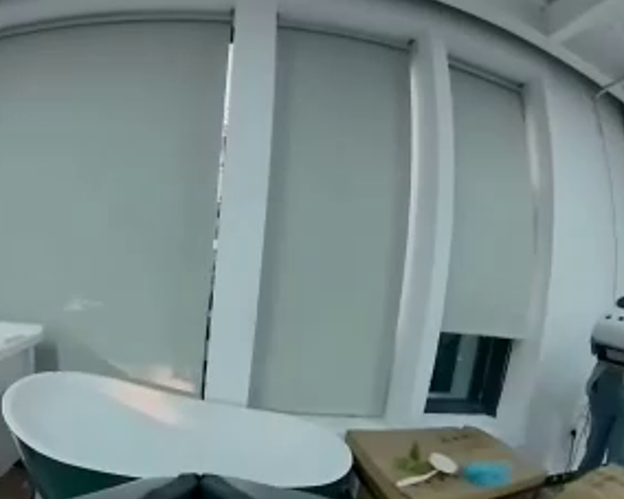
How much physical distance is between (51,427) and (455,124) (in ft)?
7.85

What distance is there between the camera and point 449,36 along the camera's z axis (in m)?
1.77

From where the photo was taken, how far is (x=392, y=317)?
5.732 feet

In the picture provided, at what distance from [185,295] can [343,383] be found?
3.027 feet

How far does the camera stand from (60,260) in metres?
1.29

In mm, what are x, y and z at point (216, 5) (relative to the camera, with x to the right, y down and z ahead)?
(-404, -1274, 1528)

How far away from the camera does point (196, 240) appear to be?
1.48 metres

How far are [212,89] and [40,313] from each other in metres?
1.41

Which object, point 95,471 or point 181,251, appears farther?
point 181,251

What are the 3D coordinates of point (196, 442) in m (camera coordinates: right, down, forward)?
(-0.454, 0.817, 1.189)

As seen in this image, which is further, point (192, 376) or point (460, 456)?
point (192, 376)

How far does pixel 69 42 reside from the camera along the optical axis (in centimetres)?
136.7

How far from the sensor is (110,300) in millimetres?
1347

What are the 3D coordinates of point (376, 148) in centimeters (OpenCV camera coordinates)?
(34.0, -51.6, 177.3)

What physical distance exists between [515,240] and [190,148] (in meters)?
1.85

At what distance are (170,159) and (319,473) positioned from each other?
146.1 cm

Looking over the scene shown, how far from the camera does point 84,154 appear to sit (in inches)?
53.41

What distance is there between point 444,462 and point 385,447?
226mm

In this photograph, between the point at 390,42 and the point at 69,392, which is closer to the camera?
the point at 69,392

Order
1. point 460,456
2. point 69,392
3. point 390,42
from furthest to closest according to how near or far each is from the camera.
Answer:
point 390,42
point 460,456
point 69,392

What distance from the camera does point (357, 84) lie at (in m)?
1.77

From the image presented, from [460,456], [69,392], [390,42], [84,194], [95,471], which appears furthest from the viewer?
[390,42]

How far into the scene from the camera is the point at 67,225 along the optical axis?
4.296 ft
